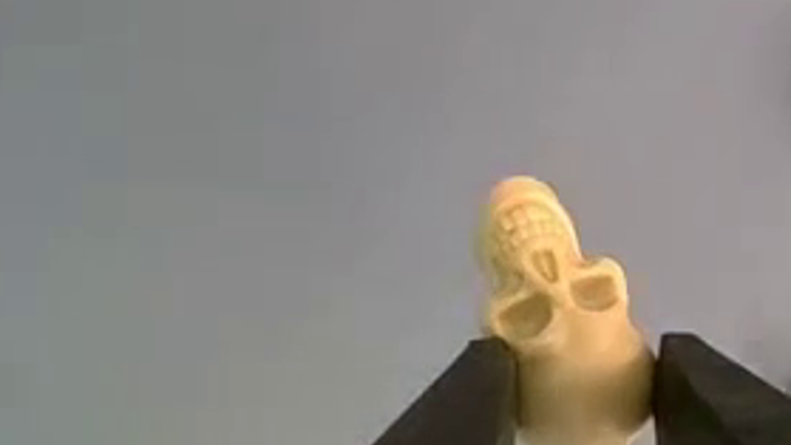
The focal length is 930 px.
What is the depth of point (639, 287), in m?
0.19
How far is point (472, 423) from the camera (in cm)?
8.1
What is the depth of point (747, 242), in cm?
19.8
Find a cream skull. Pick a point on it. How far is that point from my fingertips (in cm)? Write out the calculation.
Where the fingertips would meet: pixel (574, 392), depth ≈ 10.9 cm
Cream skull: pixel (557, 307), depth ≈ 10.6 cm
Forward = object depth - fingertip depth = 10.6 - 10.9 = -0.3 cm
Right of the fingertips ≈ -0.2 cm
Down from the fingertips ≈ -1.0 cm
Distance = √(forward² + right² + down²) = √((-0.3)² + (-0.2)² + (-1.0)²) = 1.1 cm
